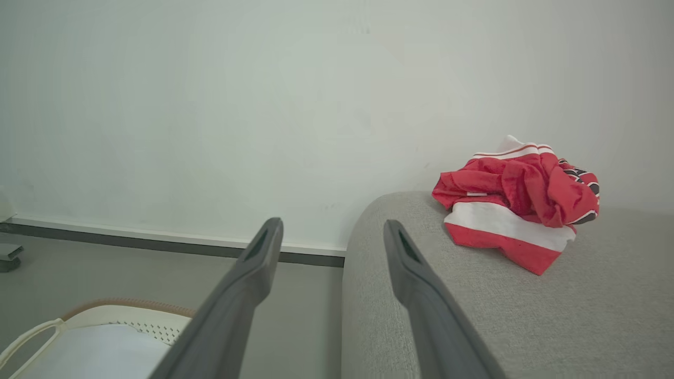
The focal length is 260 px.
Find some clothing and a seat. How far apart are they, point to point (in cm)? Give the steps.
Clothing: pixel (514, 202), depth: about 30.0 cm
Seat: pixel (552, 316), depth: about 23.5 cm
Offset in the image plane: about 11.0 cm
Depth offset = 30.0 - 23.5 = 6.5 cm
Straight-line distance = sqrt(offset in the image plane^2 + depth offset^2) = sqrt(11.0^2 + 6.5^2) = 12.8 cm
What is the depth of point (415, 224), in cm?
38.2
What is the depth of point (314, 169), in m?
0.62
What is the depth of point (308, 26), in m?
0.47
